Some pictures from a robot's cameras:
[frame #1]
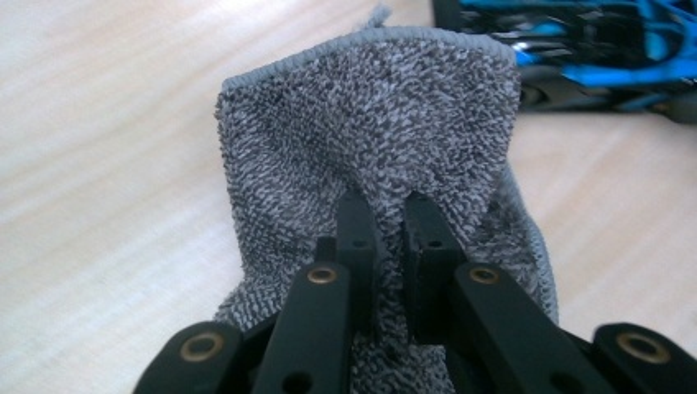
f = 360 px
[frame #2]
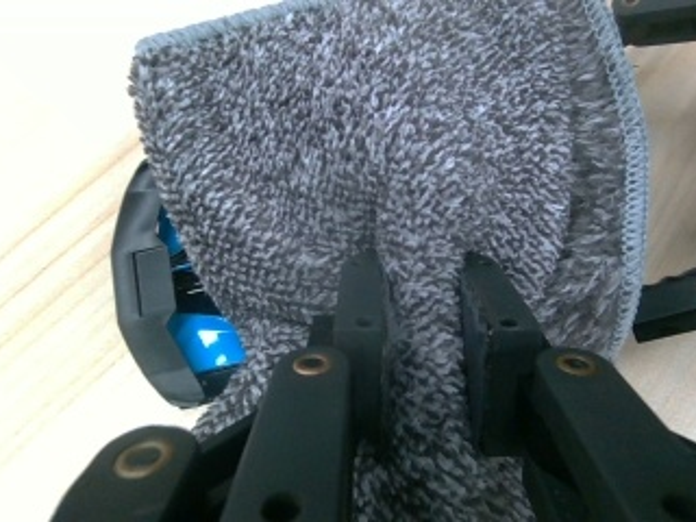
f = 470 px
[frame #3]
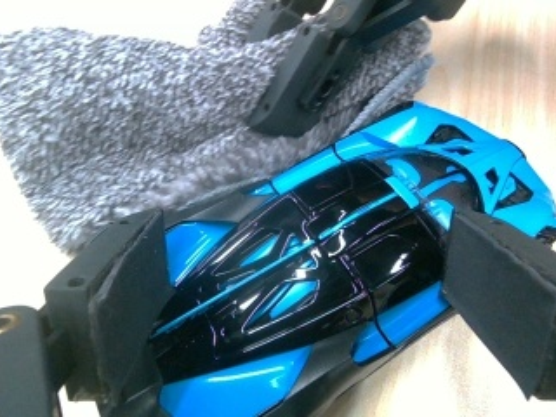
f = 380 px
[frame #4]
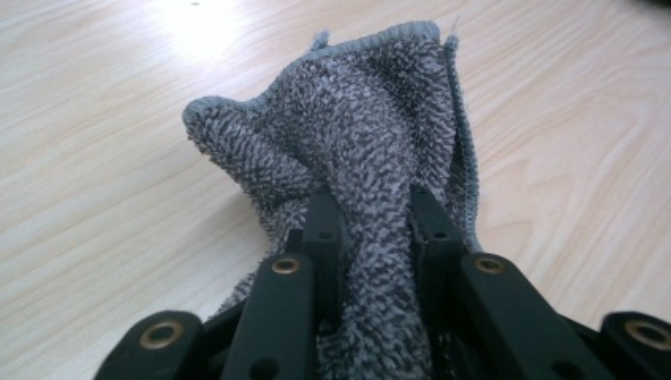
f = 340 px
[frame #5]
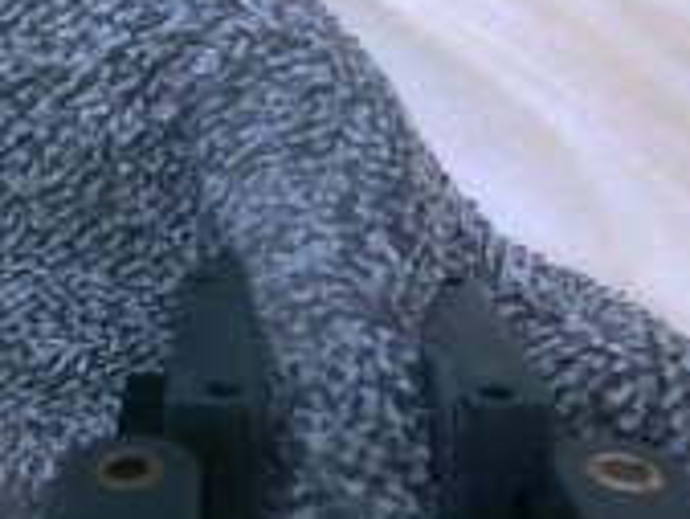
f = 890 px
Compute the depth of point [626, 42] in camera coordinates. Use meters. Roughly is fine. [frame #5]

0.13 m

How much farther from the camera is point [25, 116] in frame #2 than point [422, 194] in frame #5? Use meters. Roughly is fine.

0.08 m

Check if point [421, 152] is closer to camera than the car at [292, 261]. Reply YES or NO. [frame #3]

NO

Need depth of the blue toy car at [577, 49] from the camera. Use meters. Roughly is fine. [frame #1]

0.15 m

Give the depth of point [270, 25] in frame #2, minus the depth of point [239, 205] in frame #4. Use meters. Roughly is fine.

-0.05 m

